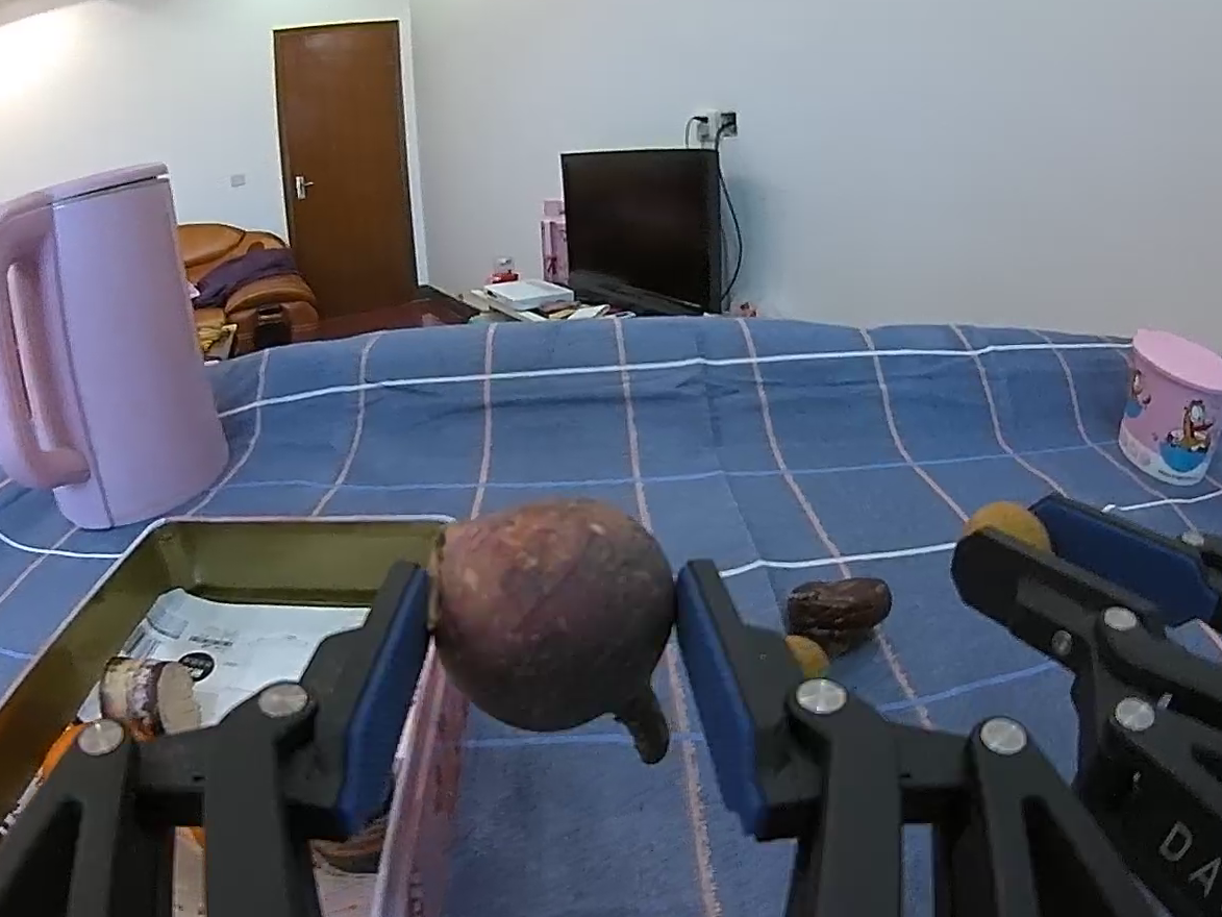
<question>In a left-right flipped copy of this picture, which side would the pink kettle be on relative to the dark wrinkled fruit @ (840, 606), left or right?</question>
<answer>right</answer>
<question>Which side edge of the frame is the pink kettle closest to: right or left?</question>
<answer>left</answer>
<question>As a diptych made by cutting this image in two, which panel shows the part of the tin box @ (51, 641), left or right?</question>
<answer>left</answer>
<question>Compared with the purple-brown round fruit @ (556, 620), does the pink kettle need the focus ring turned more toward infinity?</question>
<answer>yes</answer>
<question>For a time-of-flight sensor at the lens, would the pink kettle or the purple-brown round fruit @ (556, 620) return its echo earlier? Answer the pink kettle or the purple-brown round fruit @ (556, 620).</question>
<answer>the purple-brown round fruit</answer>
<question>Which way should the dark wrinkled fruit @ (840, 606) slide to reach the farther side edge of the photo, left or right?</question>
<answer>left</answer>
